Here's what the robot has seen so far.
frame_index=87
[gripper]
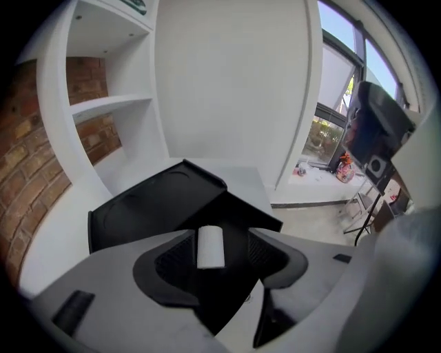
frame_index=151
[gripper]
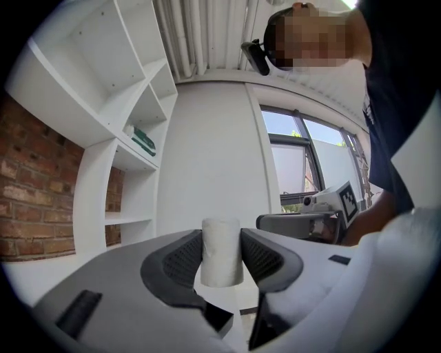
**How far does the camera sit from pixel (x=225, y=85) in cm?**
About 129.1 cm.

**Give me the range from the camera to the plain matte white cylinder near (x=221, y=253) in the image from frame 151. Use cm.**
About 9.1 cm.

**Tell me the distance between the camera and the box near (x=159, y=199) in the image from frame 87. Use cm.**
About 17.9 cm.

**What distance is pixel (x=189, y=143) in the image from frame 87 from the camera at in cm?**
About 62.0 cm.

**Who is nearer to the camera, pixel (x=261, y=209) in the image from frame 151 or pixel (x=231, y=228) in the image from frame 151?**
Pixel (x=231, y=228) in the image from frame 151.

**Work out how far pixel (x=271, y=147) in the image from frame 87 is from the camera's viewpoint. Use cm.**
About 61.2 cm.

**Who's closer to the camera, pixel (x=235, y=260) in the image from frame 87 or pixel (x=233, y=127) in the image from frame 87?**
Pixel (x=235, y=260) in the image from frame 87.

